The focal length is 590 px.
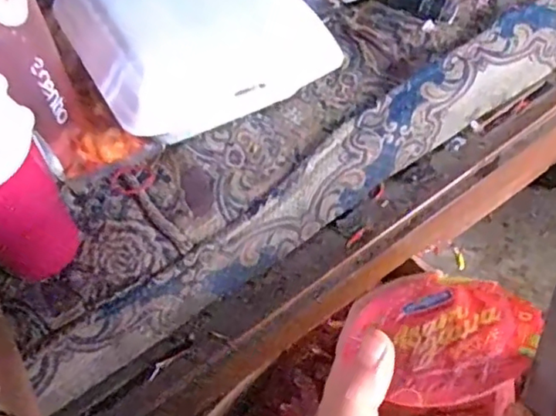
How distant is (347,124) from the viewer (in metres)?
0.495

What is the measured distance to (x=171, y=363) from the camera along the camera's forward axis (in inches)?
18.00

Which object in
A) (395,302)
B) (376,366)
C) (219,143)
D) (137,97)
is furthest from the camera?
(219,143)

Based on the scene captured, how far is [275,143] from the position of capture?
19.37 inches

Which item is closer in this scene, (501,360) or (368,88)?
(501,360)

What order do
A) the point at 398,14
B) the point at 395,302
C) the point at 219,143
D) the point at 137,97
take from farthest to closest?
the point at 398,14, the point at 219,143, the point at 137,97, the point at 395,302

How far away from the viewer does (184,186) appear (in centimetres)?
47.6

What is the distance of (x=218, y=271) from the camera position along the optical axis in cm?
46.5

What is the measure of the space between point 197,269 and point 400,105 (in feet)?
0.718

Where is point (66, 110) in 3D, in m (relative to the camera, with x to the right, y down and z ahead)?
(-0.165, -0.075, 0.476)

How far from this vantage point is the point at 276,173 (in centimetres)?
47.9

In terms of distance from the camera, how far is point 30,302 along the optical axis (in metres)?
0.440

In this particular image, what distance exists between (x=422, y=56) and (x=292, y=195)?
0.569 feet

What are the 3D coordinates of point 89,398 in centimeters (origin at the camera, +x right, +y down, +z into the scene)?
(-14.4, 14.6, 44.4)

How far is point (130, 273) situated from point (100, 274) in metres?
0.023

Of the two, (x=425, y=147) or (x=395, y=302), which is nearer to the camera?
(x=395, y=302)

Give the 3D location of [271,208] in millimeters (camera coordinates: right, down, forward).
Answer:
(-5, 1, 468)

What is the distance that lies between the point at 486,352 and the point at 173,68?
33.1 centimetres

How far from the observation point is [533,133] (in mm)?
568

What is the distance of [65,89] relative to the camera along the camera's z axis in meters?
0.469

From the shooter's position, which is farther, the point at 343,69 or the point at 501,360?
the point at 343,69

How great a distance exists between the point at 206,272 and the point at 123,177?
107 millimetres

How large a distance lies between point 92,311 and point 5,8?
20.6 cm
